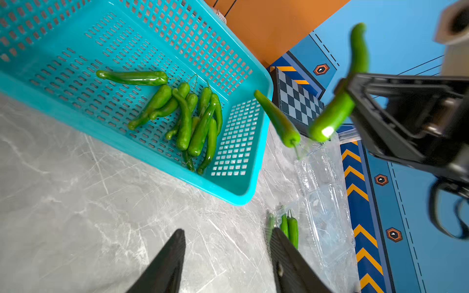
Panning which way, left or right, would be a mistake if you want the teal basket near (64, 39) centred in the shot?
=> Right
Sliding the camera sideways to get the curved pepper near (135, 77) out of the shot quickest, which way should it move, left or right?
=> Right
